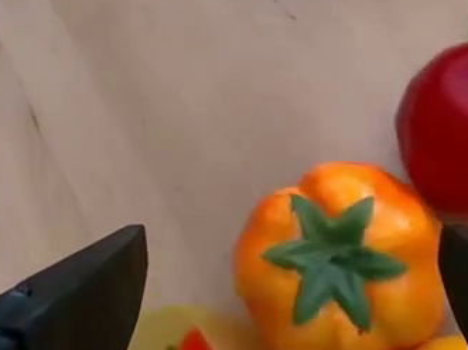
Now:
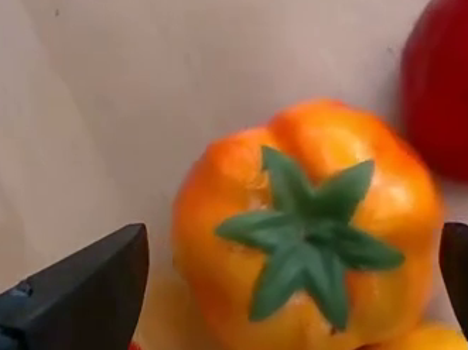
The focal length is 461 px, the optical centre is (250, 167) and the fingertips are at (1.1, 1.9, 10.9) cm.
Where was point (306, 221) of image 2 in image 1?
[329, 247]
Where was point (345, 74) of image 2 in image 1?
[363, 143]
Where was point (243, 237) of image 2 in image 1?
[280, 261]
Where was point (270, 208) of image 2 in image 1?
[300, 238]
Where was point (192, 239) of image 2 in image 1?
[246, 268]
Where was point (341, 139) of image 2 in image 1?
[349, 184]
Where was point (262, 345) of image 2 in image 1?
[305, 347]
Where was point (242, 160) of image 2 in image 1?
[278, 206]
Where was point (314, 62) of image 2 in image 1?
[337, 136]
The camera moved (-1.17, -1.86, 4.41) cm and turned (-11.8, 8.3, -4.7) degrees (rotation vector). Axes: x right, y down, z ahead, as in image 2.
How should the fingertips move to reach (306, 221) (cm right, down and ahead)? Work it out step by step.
Match in image 1: (329, 247)
Lens distortion: small
Without the rotation = (329, 247) rotated by (11.8, -8.3, 4.7) degrees = (258, 154)
Shift in y = 154 − 221 = -67 px
Pixels from centre = 154 − 167 = -13 px
Depth = (focal length × move down − pixels from centre × move ahead) / shift = (461 × (-1.86) − (-13) × 4.41) / (-67) = (-857.46 − (-57.33)) / (-67) = -800.13 / (-67) = 11.9 cm
Right of the camera = (x − centre x) × depth / focal length = (306 − 250) × 11.9 / 461 = 1.4 cm
Down from the camera = (y − centre y) × depth / focal length = (221 − 167) × 11.9 / 461 = 1.4 cm
From the fingertips = (right, down, depth) − fingertips = (1.4, 1.4, 11.9) − (1.1, 1.9, 10.9) = (0.3, -0.5, 1.0) cm
Between the fingers? maybe
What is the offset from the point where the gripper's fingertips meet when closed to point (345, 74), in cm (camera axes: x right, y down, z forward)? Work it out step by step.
Match in image 1: (363, 143)
Lens distortion: small
Without the rotation = (363, 143) rotated by (11.8, -8.3, 4.7) degrees = (302, 54)
Shift in x = 302 − 345 = -43 px
Pixels from centre = 302 − 250 = 52 px
Depth = (focal length × move right − pixels from centre × move ahead) / shift = (461 × (-1.17) − 52 × 4.41) / (-43) = (-539.37 − 229.32) / (-43) = -768.69 / (-43) = 17.9 cm
Right of the camera = (x − centre x) × depth / focal length = (345 − 250) × 17.9 / 461 = 3.7 cm
Down from the camera = (y − centre y) × depth / focal length = (74 − 167) × 17.9 / 461 = -3.6 cm
From the fingertips = (right, down, depth) − fingertips = (3.7, -3.6, 17.9) − (1.1, 1.9, 10.9) = (2.6, -5.5, 7.0) cm
Between the fingers? no
